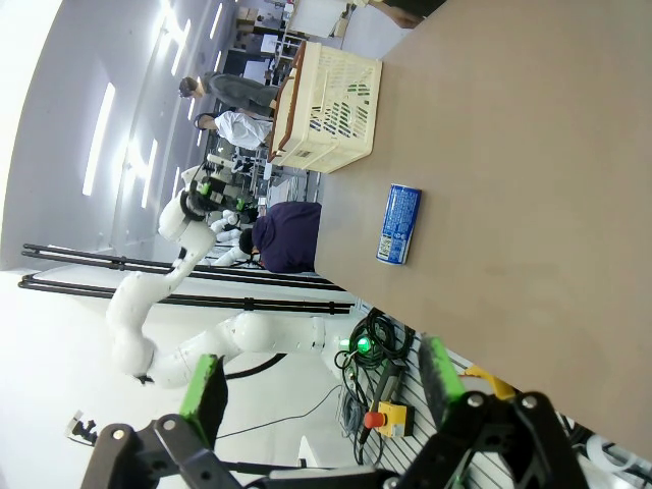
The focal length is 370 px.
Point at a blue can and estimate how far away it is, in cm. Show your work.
Position in the image: (403, 199)
Edges: (390, 263), (406, 186)
Apparent span = sqrt((406 - 390)^2 + (263 - 186)^2) = 79 px
Actual span: about 13.0 cm
Distance = focal length * actual span / apparent span = 370 * 13.0 / 79 = 60.9 cm
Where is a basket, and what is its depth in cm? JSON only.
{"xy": [324, 119], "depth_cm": 78.9}
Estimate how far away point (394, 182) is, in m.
0.707
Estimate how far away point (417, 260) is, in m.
0.588
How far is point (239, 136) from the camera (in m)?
3.108
